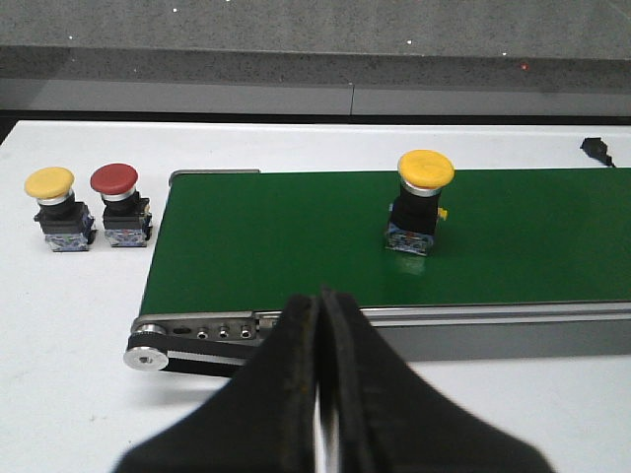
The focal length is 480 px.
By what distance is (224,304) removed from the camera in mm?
329

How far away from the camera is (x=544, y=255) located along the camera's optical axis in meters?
0.372

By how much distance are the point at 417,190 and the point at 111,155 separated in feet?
1.257

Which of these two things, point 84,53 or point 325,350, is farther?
point 84,53

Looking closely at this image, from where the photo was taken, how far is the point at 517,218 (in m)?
0.401

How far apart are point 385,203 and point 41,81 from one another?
44.1 centimetres

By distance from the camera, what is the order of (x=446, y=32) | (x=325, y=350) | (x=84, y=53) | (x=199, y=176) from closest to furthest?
(x=325, y=350) → (x=199, y=176) → (x=84, y=53) → (x=446, y=32)

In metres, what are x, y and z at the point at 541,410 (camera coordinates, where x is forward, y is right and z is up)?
(0.354, 0.164, -0.142)

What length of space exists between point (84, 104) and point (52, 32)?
8.6 cm

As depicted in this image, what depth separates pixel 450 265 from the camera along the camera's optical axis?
362mm

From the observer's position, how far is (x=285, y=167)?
552 millimetres

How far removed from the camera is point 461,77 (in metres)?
0.579

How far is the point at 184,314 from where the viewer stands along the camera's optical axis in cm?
32.2

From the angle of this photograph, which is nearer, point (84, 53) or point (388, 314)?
point (388, 314)

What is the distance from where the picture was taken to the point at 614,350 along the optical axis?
39.2 cm

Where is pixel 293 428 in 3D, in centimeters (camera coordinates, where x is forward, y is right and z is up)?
(6.4, -0.3, -2.8)

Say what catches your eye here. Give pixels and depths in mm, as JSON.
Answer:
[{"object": "white bench", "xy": [69, 315], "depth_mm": 401}]

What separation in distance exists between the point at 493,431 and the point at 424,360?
1.097 ft
